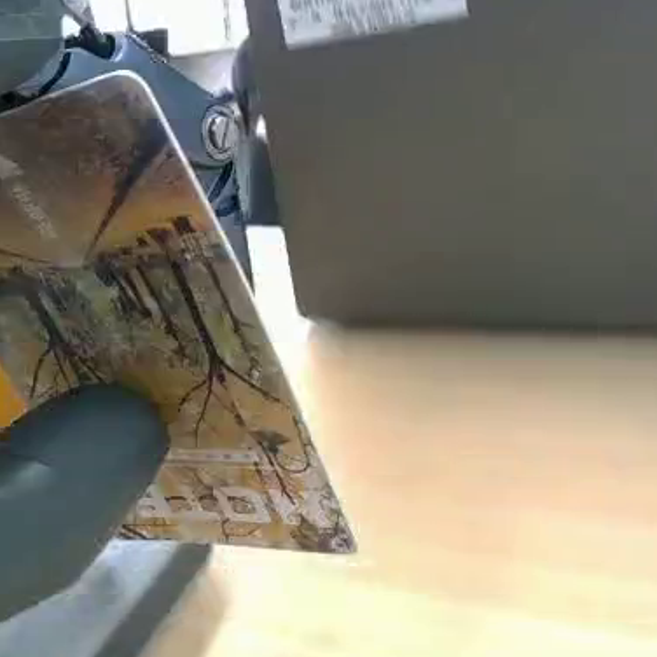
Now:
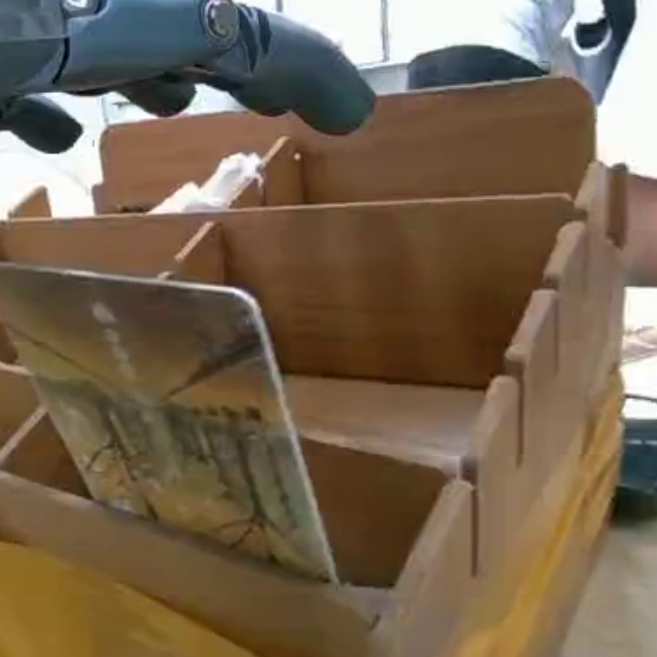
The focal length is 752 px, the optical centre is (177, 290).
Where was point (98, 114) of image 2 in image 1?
out of view
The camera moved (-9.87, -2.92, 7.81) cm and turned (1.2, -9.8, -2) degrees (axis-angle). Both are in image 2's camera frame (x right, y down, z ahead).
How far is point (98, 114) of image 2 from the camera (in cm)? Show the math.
Match in image 1: out of view, so can't triangulate
Depth by eye ≈ 65.0 cm
